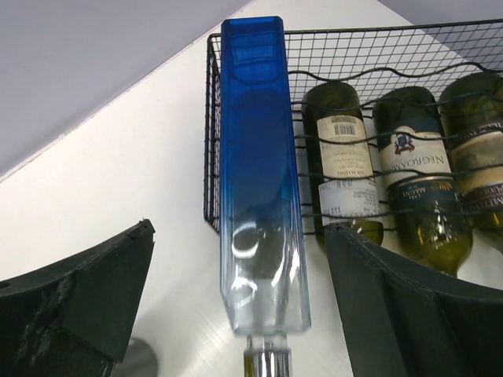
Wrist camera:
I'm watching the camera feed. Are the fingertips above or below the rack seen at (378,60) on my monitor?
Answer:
below
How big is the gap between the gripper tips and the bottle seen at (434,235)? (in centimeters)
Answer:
25.5 centimeters
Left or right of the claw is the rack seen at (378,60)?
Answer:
right
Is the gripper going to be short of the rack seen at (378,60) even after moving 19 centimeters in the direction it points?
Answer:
yes
